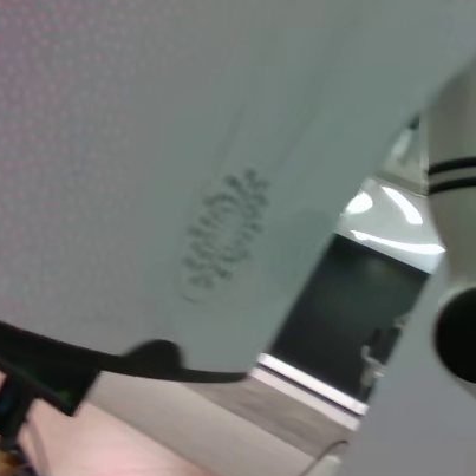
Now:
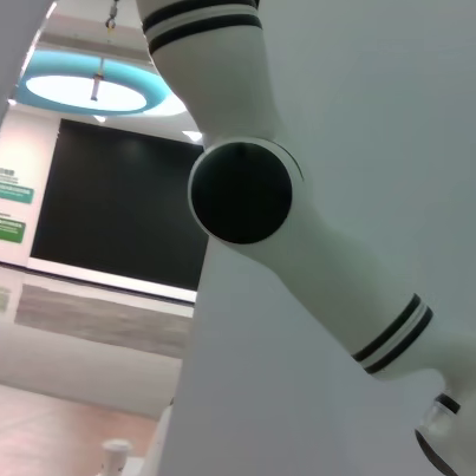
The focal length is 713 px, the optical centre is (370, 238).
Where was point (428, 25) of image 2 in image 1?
out of view
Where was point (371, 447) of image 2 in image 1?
out of view
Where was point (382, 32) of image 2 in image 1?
out of view
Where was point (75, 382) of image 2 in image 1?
[196, 443]
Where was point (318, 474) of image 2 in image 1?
out of view
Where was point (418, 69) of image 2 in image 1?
out of view
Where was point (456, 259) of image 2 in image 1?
out of view
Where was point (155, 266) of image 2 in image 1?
[293, 349]
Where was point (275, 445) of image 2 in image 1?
out of view
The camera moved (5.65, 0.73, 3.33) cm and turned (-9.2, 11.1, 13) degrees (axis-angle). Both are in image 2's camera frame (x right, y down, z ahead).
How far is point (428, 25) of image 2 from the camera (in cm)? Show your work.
In image 1: out of view, so can't triangulate
Depth ≈ 76.0 cm
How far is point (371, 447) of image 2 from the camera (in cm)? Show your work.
In image 1: out of view, so can't triangulate
Depth ≈ 74.0 cm
